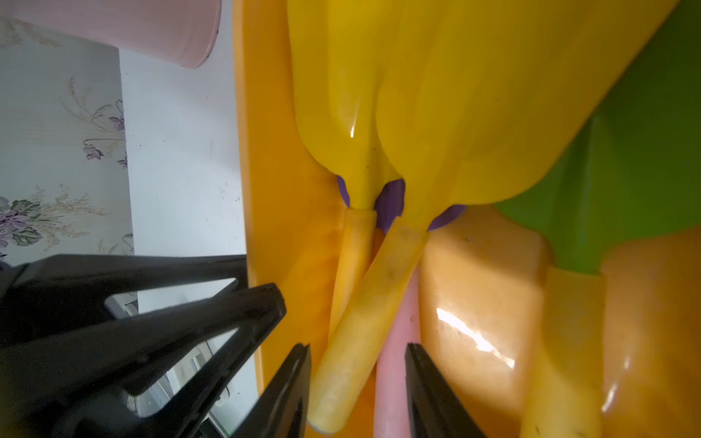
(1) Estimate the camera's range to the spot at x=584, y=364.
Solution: 8.6 centimeters
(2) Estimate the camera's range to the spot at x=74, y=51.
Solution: 29.8 centimeters
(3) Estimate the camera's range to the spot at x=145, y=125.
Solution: 27.9 centimeters
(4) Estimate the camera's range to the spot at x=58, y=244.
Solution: 35.5 centimeters
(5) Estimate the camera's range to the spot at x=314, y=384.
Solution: 11.7 centimeters
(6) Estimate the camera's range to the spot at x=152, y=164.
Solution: 28.8 centimeters
